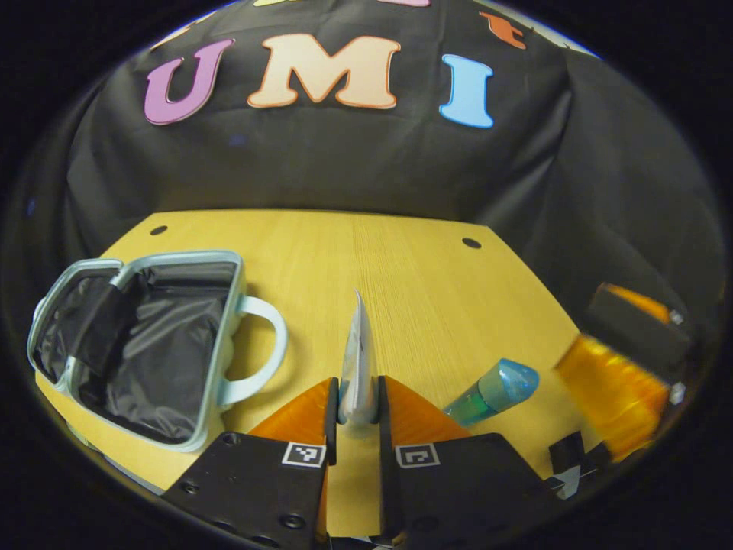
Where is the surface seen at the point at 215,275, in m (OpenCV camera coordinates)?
(-0.227, 0.000, 0.319)

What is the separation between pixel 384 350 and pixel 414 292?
140 millimetres

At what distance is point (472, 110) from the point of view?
0.442 metres

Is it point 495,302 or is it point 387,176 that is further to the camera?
point 387,176

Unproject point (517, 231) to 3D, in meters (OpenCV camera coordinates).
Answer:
(0.519, -0.171, 0.715)

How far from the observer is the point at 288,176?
55.5 cm

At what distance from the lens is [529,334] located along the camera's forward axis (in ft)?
1.114

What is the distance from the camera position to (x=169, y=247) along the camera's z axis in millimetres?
426

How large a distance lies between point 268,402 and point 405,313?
233 mm

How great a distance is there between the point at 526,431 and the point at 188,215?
920mm

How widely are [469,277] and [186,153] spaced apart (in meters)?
0.782

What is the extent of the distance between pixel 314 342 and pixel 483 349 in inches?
9.32

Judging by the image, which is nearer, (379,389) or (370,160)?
(379,389)

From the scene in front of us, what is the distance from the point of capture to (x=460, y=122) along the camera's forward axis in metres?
0.471

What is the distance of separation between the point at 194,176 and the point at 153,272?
0.393 metres

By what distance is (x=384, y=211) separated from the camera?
25.67 inches

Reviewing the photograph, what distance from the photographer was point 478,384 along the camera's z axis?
164 millimetres

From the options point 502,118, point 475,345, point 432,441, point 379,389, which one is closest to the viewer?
point 432,441

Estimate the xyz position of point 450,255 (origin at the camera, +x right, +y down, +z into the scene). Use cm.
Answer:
(18.7, -4.9, 51.7)

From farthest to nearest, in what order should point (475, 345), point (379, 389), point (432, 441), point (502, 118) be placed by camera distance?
point (502, 118)
point (475, 345)
point (379, 389)
point (432, 441)

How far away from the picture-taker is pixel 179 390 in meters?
0.191

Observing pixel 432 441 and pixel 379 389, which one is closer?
pixel 432 441

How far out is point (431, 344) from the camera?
30.9 centimetres
